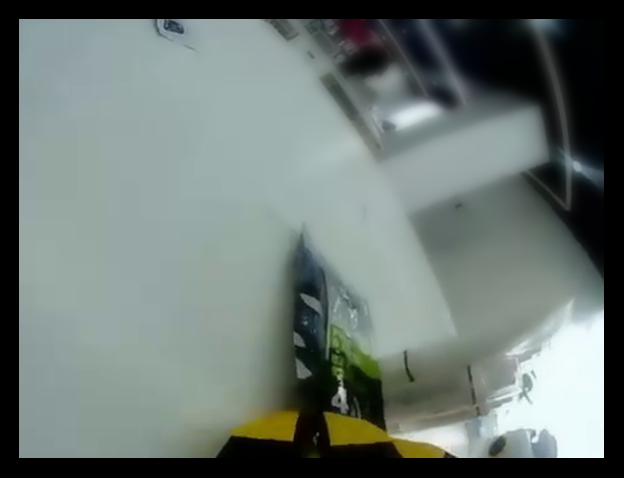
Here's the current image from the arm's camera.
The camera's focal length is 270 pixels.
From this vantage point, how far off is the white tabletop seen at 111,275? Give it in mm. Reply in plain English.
The white tabletop seen at 111,275 lies at roughly 77 mm from the camera.
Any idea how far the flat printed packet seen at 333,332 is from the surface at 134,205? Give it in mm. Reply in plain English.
The actual distance between the flat printed packet seen at 333,332 and the surface at 134,205 is close to 140 mm.
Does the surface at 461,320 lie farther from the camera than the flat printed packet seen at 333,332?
Yes
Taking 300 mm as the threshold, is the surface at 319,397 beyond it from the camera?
No
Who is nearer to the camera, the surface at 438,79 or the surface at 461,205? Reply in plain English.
Checking the surface at 438,79 against the surface at 461,205, the one with less depth is the surface at 461,205.
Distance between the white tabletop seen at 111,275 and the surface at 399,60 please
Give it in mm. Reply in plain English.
Between the white tabletop seen at 111,275 and the surface at 399,60, the distance is 6541 mm.
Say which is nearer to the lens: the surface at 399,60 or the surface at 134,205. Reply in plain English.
The nearer to the camera, of the surface at 399,60 and the surface at 134,205, is the surface at 134,205.
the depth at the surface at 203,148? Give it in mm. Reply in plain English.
The surface at 203,148 appears at a camera distance of 152 mm.
